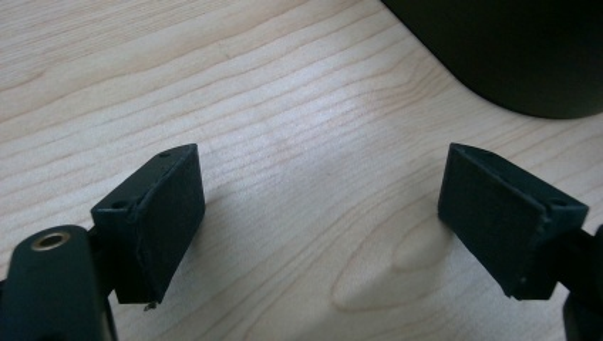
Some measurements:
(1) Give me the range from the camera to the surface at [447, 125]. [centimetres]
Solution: 11.4 centimetres
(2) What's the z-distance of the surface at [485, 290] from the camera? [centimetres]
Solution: 9.0 centimetres
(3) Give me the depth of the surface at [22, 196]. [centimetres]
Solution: 10.1 centimetres
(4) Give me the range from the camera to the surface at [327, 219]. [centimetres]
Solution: 9.9 centimetres
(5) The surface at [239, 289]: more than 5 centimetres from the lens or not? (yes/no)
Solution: Yes
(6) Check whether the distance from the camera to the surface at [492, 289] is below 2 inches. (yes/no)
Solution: No
